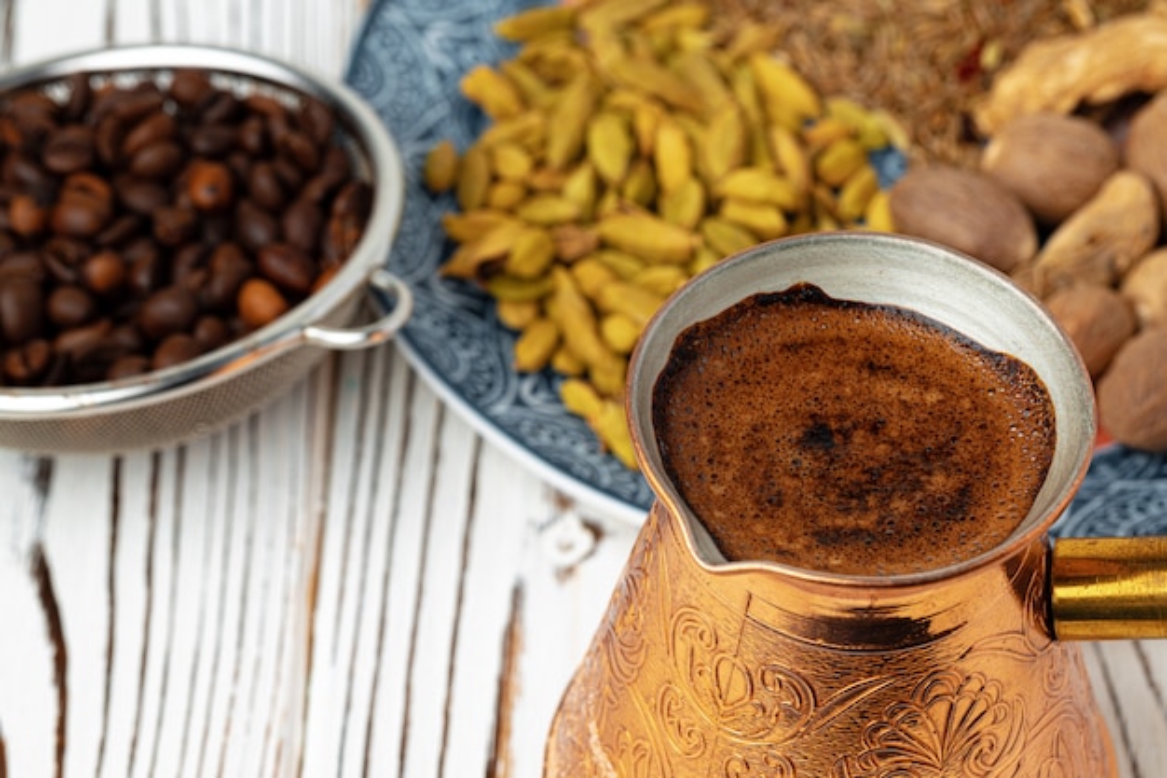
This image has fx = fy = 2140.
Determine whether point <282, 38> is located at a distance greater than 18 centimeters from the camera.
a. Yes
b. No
a
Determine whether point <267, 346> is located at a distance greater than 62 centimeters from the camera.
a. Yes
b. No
b
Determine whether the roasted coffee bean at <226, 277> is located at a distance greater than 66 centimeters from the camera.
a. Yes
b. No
b
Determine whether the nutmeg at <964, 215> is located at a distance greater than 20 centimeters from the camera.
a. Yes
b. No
a
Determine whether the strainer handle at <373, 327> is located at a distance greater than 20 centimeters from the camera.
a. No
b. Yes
b
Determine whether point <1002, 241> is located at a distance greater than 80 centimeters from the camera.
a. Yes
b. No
b
